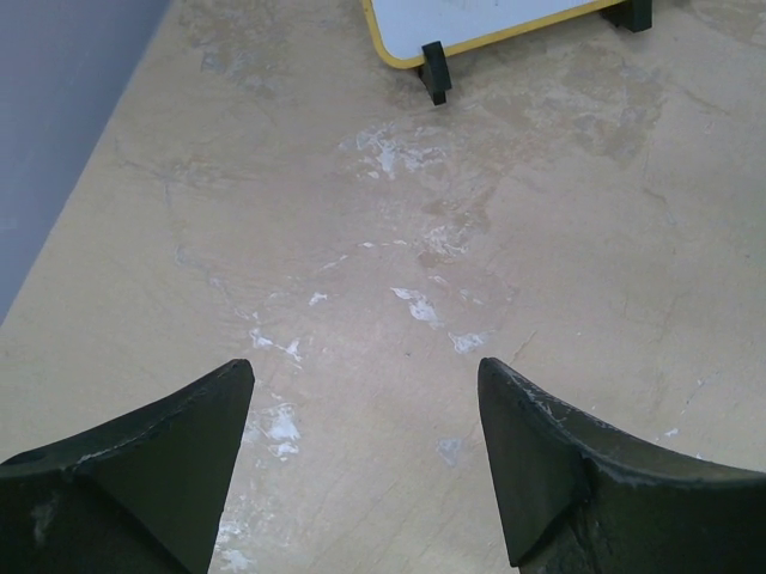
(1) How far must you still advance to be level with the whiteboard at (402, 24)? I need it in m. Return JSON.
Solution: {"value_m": 0.256}
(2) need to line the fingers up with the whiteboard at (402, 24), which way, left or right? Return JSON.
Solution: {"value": "right"}
